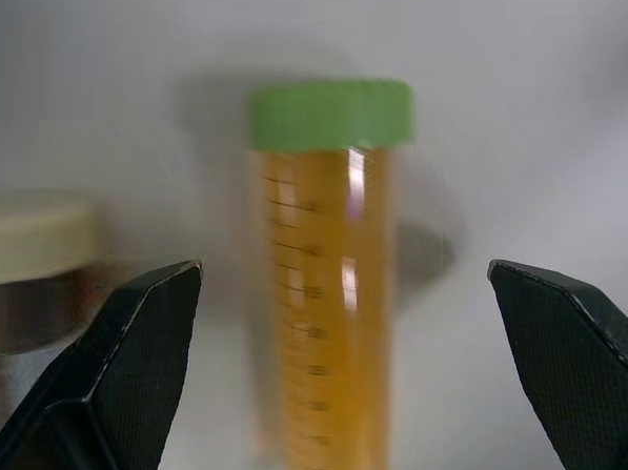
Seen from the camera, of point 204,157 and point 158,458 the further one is point 204,157.
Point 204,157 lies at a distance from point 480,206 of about 2.8 inches.
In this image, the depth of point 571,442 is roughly 2.8 inches.
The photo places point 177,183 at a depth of 4.2 inches.
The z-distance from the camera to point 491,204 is 4.3 inches.
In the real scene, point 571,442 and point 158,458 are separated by 2.8 inches, point to point.
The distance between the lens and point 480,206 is 4.3 inches.
